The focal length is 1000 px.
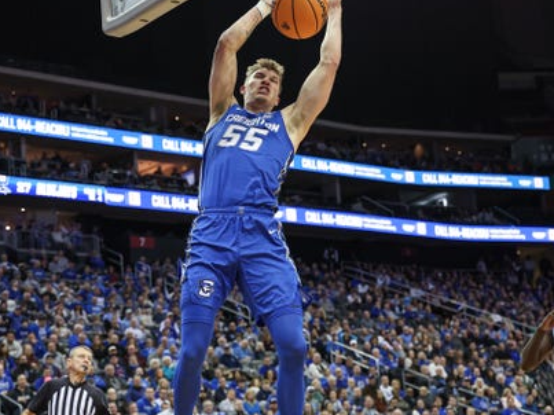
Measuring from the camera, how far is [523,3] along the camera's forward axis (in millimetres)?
50045

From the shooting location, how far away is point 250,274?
5.34m

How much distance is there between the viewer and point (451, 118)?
144 feet

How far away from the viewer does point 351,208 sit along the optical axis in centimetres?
3770

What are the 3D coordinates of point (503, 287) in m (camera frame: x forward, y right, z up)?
(38.34, 8.57, -3.05)

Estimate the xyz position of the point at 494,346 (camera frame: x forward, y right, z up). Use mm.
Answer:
(29730, 6383, -4110)

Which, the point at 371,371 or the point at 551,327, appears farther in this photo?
the point at 371,371

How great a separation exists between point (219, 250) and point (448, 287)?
32.1 meters

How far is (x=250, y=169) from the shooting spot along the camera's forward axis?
18.0 feet

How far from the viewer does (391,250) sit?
4133 centimetres

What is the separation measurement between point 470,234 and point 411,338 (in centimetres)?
1232

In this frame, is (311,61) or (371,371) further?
(311,61)

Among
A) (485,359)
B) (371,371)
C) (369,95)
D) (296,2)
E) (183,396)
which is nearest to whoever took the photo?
(183,396)

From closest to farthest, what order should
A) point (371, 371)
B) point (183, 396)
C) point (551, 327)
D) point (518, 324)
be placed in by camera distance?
point (183, 396), point (551, 327), point (371, 371), point (518, 324)

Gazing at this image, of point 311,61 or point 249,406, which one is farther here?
point 311,61

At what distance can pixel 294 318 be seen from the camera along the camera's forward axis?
17.2ft

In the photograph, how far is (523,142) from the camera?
4675 cm

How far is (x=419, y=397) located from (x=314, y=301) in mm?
7156

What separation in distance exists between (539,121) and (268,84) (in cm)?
4325

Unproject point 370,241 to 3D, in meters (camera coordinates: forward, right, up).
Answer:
(40.90, 3.78, -1.37)

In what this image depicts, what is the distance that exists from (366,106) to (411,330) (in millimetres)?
15149

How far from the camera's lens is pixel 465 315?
3351cm

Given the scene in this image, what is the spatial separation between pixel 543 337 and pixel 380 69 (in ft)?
113
